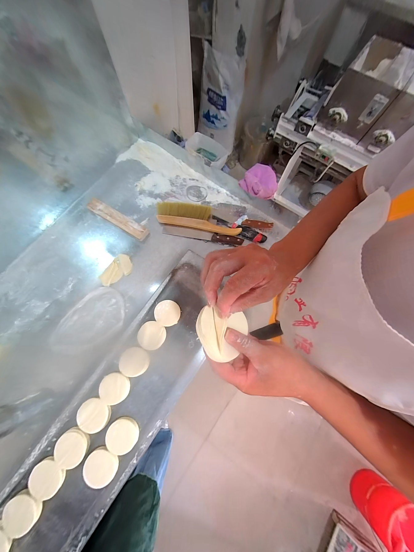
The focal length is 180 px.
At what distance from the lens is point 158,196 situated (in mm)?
788

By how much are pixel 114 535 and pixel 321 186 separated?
7.463 ft

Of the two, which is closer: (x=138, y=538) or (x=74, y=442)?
(x=74, y=442)

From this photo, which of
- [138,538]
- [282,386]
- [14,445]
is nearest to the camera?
[282,386]

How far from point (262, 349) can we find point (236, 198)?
708 mm

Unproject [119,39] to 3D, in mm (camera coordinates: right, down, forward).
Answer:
(-280, -753, 569)

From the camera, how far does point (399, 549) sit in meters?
0.911

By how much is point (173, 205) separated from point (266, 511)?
209.3cm

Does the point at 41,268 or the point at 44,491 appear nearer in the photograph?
the point at 44,491

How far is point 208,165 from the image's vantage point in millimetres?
724

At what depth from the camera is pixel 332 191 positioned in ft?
1.149

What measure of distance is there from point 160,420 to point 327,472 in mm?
1552

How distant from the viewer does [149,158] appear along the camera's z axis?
0.821 meters

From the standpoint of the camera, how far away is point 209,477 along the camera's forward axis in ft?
4.246

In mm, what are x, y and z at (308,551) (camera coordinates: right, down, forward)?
(667, 1803, 1170)

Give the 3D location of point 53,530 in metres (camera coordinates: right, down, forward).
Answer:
(-0.424, 0.702, 0.492)

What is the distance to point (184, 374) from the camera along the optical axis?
58.5 cm

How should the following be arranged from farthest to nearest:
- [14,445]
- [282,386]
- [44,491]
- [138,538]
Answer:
[138,538]
[14,445]
[44,491]
[282,386]

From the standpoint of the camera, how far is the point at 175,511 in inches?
49.68

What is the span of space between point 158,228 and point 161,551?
2085mm

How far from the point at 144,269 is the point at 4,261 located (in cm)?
53.2

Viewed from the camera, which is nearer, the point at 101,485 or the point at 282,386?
the point at 282,386

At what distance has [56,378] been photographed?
594mm
